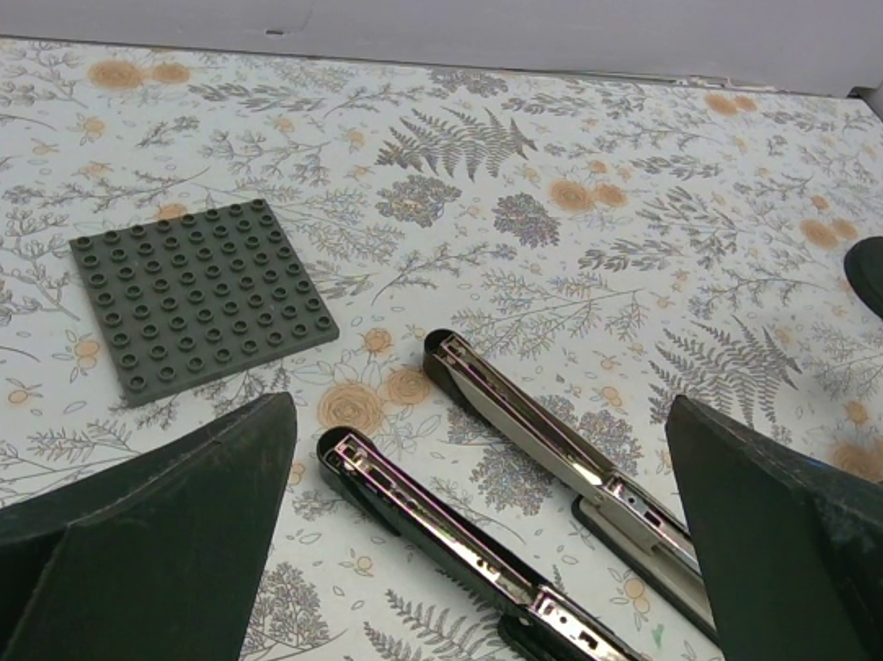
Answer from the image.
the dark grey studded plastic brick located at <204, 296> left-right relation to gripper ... left
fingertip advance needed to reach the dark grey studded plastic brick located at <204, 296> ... 0.190 meters
